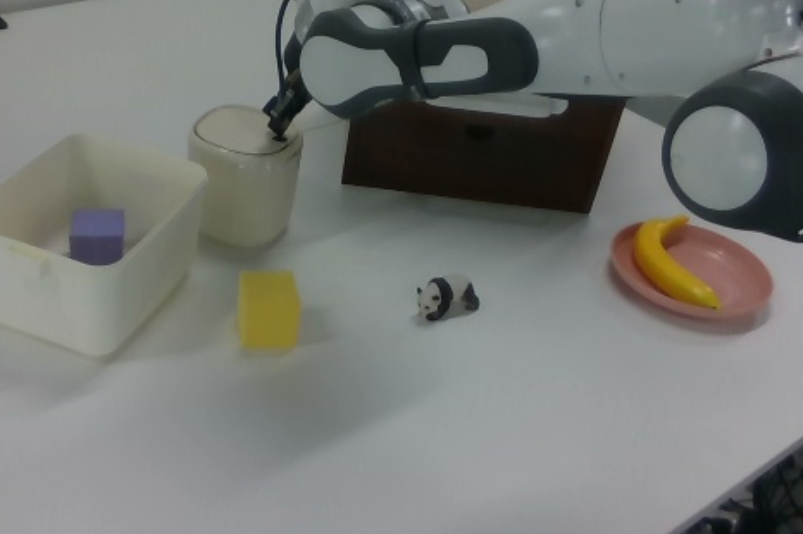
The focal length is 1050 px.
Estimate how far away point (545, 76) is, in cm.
82.3
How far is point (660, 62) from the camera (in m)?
0.753
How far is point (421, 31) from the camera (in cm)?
87.1
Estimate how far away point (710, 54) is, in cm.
72.5
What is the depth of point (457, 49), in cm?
84.8
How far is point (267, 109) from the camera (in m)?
1.173
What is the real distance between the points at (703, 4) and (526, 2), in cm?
14.3
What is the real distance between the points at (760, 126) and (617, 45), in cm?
15.3
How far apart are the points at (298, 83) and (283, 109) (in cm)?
4.4
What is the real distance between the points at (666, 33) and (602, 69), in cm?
6.4
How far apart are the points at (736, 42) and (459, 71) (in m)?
0.215
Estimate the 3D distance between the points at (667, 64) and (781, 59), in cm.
7.4
